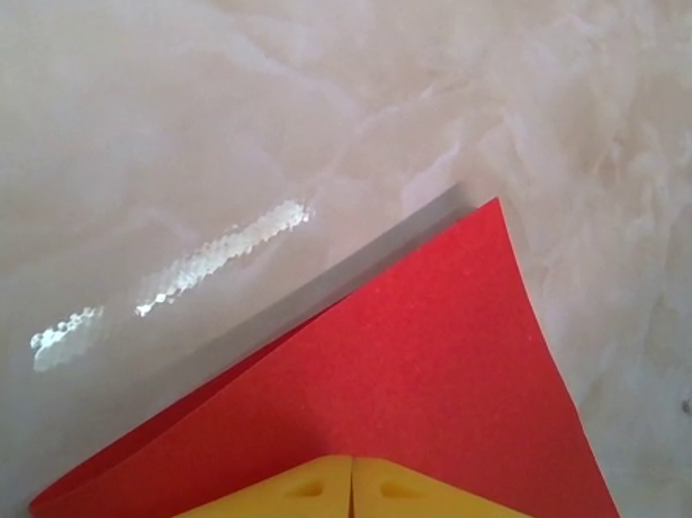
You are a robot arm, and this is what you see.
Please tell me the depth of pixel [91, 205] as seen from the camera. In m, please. The depth is 0.083 m.
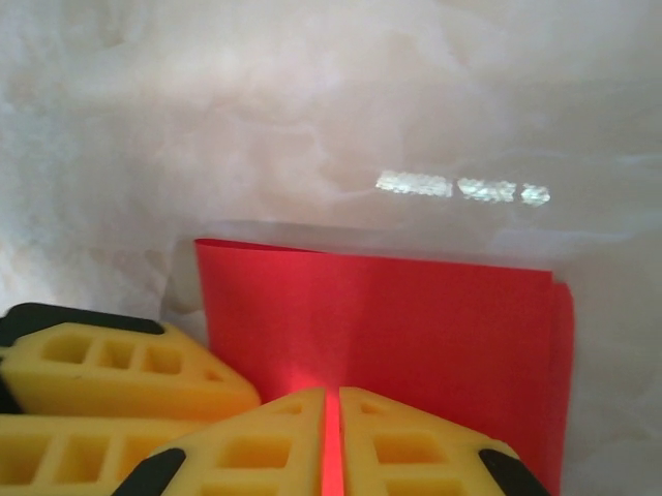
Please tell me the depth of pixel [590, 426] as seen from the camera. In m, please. The depth is 0.073 m.
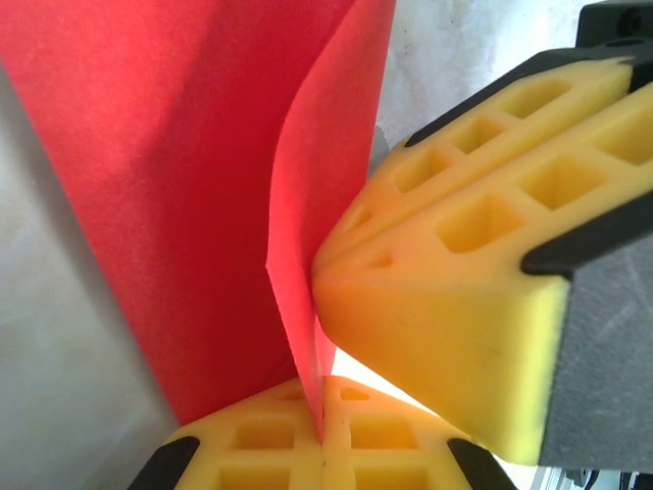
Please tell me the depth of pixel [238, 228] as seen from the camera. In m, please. The depth is 0.077 m.
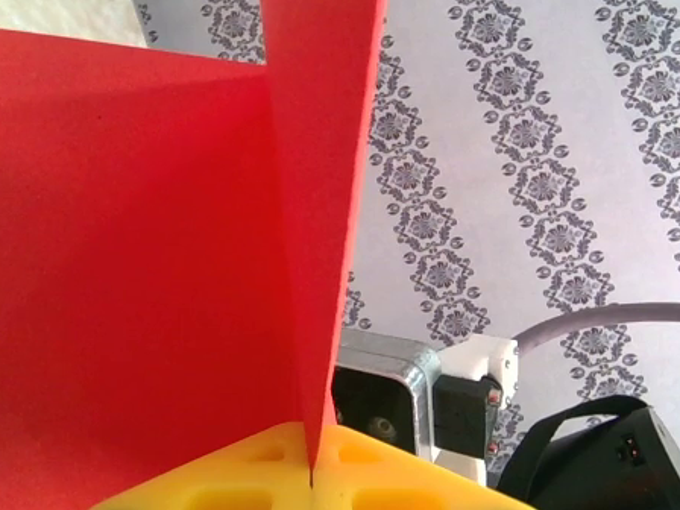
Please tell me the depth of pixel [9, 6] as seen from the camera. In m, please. The depth is 0.426 m.
